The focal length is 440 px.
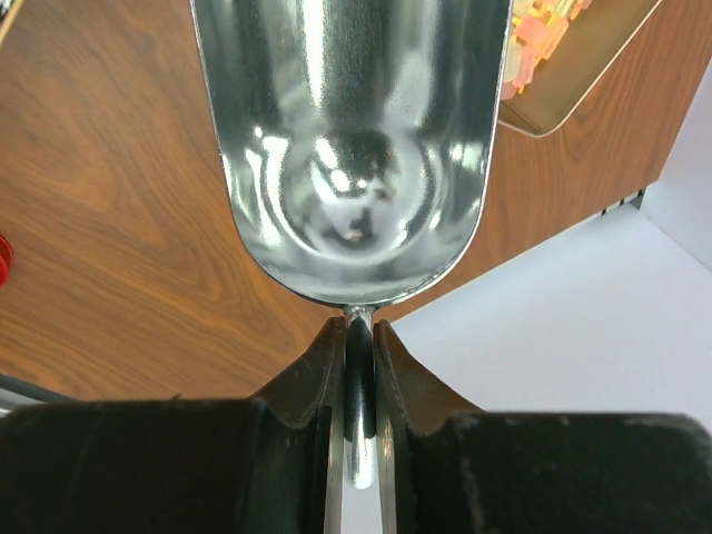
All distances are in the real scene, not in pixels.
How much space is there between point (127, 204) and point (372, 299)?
0.802ft

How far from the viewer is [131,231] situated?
30.6cm

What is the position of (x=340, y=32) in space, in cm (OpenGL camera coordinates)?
(-0.4, 4.5, -8.1)

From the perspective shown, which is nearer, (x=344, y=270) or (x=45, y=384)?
(x=344, y=270)

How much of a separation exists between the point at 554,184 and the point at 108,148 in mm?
422

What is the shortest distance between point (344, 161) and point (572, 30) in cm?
31.0

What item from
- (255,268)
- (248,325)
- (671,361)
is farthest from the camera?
(671,361)

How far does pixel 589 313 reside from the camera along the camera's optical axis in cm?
57.4

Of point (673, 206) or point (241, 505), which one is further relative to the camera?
point (673, 206)

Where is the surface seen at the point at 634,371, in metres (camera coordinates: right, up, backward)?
(0.325, -0.117, -0.522)

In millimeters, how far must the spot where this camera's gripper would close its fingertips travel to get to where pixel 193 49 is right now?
190

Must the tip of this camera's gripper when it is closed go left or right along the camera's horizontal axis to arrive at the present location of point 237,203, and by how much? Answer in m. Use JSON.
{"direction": "left", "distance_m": 0.027}

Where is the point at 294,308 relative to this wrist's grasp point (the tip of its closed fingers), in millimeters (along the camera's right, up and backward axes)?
(-71, -18, -303)

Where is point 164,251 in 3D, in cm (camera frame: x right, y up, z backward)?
(-15.3, 1.7, -33.1)

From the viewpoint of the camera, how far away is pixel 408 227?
102 mm

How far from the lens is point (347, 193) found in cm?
9.6

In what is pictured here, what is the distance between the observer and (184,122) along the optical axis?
265 mm

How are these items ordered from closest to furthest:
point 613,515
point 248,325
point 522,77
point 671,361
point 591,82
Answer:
point 613,515 → point 591,82 → point 522,77 → point 248,325 → point 671,361

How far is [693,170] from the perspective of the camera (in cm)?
51.2

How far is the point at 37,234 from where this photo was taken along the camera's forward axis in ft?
0.915

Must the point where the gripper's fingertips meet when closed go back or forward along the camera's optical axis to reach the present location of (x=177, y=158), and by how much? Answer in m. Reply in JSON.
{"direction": "forward", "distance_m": 0.130}

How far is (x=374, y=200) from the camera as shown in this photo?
0.098m

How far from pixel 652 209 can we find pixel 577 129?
0.275 meters

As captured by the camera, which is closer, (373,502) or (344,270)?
(344,270)

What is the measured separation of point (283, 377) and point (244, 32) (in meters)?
0.069

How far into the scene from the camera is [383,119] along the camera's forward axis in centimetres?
9.0

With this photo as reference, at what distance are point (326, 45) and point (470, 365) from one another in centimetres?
53.8
